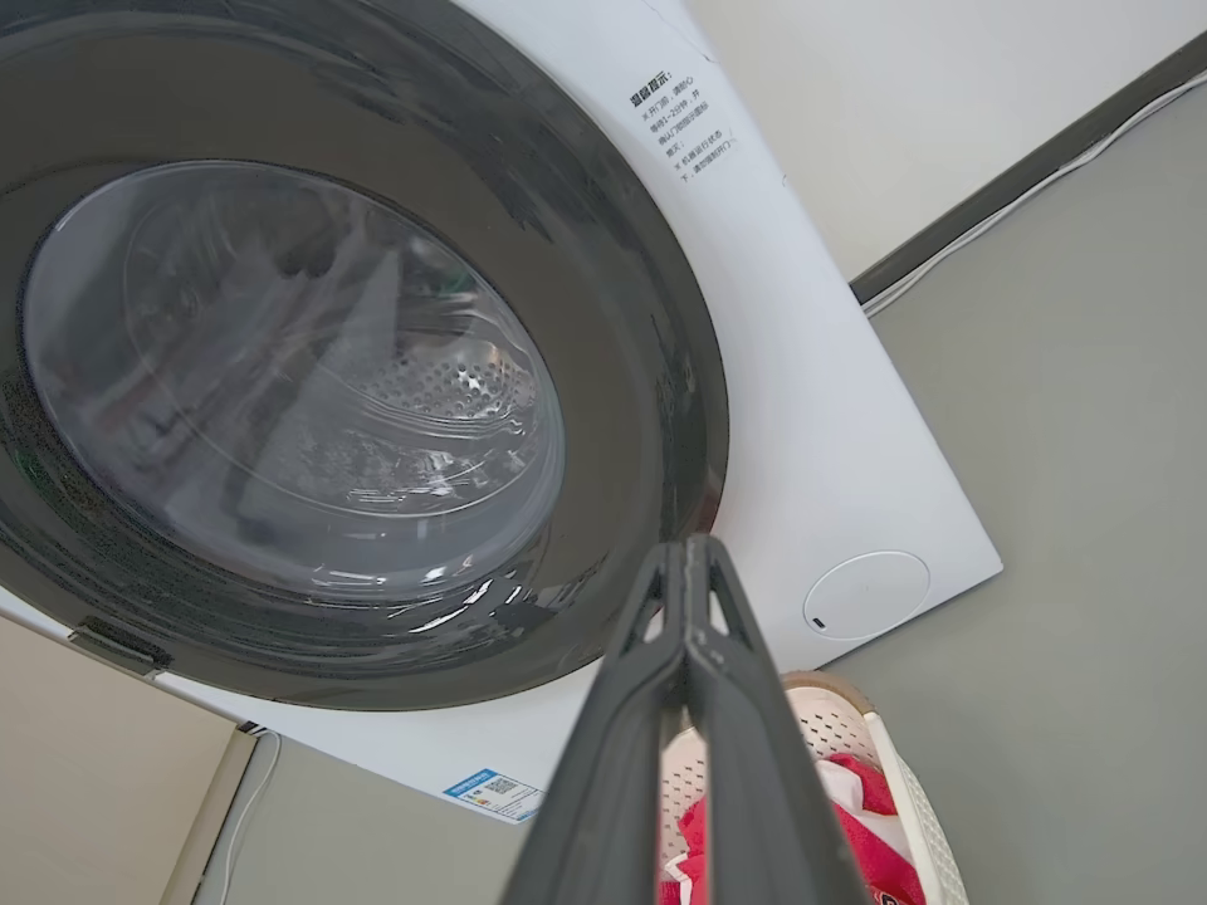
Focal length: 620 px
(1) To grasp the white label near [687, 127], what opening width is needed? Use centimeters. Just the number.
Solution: 3.4
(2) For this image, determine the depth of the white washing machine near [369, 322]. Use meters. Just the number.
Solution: 0.402
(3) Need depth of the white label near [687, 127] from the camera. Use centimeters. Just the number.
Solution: 31.5
